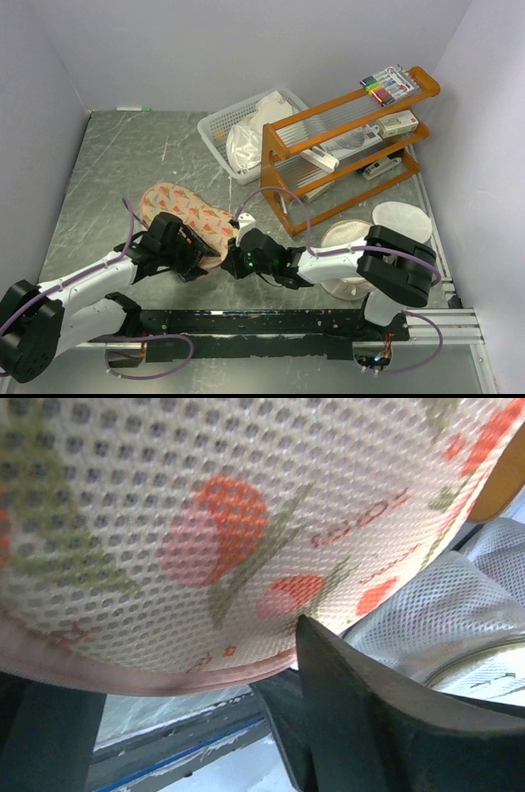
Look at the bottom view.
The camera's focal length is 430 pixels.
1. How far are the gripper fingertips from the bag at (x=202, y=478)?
85 millimeters
